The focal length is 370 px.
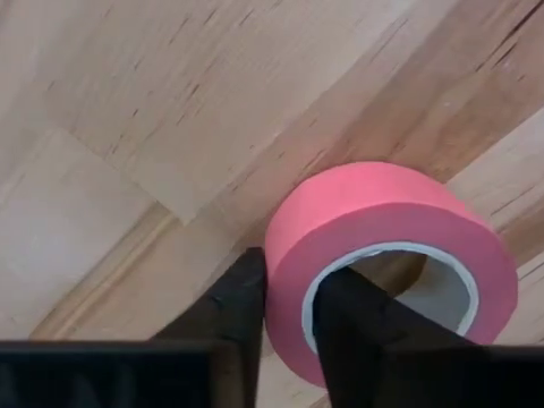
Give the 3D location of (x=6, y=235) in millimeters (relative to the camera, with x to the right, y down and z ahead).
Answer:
(-77, 9, 100)

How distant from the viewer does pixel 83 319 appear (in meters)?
0.116

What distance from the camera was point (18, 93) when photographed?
8.5cm

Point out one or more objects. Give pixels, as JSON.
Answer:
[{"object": "pink tape roll", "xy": [382, 255]}]

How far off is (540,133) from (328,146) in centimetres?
5.9

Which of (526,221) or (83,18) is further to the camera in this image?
(526,221)

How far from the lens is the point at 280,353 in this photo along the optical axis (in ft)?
0.306

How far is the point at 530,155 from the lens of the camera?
10.8cm

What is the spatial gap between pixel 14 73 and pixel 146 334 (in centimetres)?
8.7

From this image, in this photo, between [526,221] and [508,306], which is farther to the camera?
[526,221]

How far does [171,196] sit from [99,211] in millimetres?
21

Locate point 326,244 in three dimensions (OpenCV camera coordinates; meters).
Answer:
(0.012, 0.009, 0.083)

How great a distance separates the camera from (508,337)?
141 mm

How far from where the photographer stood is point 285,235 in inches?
3.53

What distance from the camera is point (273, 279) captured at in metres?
0.085

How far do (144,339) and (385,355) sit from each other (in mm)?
93

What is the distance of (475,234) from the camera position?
8.4 centimetres
